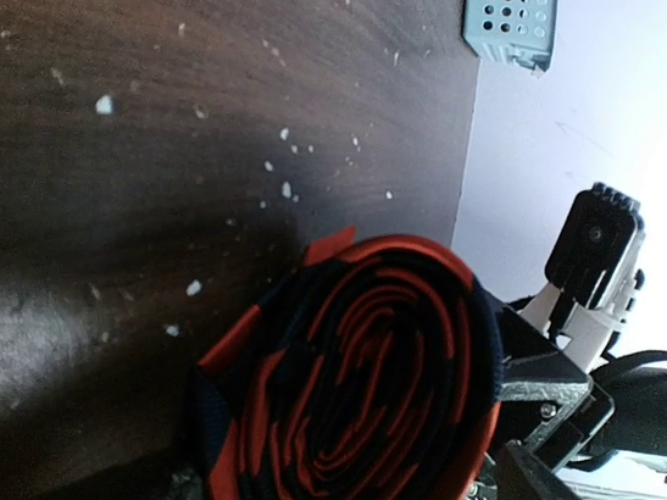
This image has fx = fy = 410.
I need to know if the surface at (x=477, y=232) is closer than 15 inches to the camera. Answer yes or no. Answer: No
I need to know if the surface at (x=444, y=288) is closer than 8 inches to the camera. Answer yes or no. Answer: Yes
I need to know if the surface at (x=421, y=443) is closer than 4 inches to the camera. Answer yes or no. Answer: Yes
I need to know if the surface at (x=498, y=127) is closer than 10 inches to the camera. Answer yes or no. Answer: No
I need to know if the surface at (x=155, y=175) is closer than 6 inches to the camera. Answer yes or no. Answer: Yes
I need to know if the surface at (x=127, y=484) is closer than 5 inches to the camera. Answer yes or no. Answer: Yes
